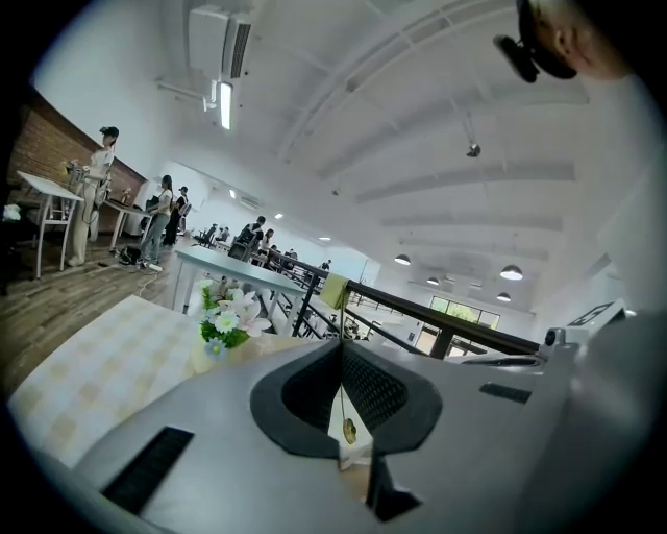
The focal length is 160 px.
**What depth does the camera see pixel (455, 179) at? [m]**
2.41

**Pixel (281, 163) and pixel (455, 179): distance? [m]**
4.08

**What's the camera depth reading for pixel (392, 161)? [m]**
2.74

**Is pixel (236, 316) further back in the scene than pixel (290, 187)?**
No.

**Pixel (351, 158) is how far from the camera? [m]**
3.05

